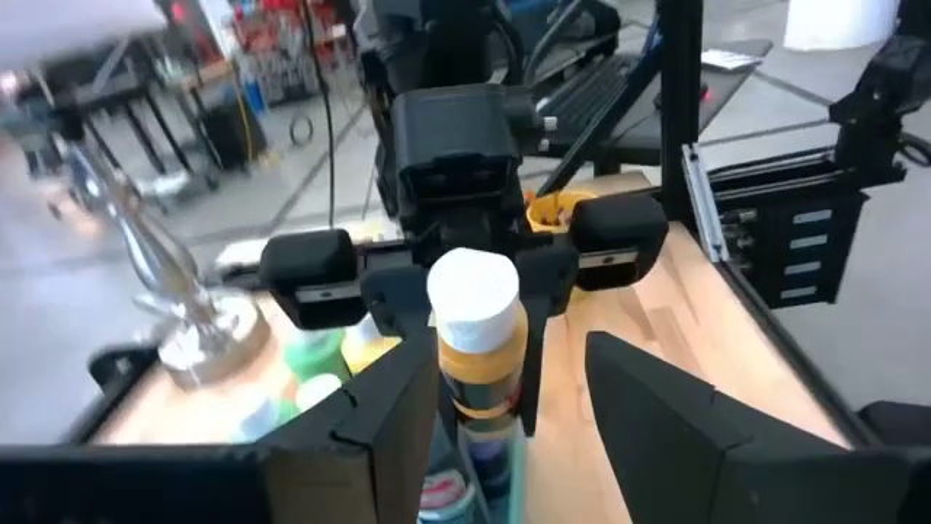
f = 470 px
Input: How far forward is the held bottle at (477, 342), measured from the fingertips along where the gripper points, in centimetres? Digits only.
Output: 2
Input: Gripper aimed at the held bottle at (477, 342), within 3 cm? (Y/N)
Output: Y
